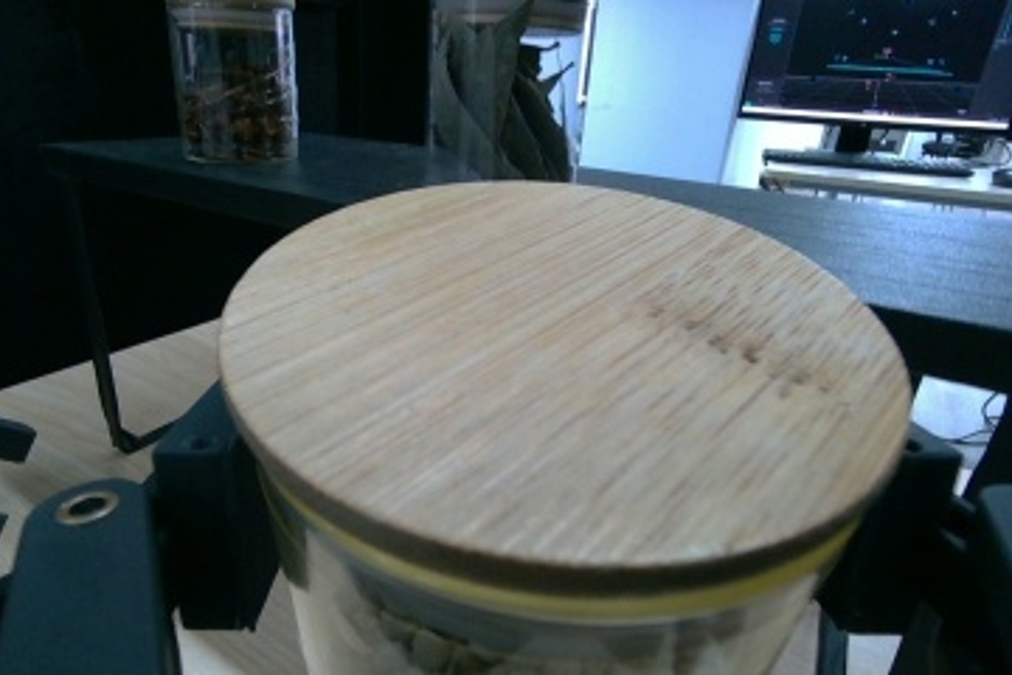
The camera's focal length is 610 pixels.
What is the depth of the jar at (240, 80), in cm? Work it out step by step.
Real size ~ 6.1 cm
Opposite edges: (174, 82), (292, 79)
Apparent size = sqrt((292 - 174)**2 + (82 - 79)**2) = 118 px
Distance = focal length * real size / apparent size = 610 * 6.1 / 118 = 31.5 cm
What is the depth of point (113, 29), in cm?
116.4
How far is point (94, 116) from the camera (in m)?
1.185
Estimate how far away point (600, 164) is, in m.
1.823
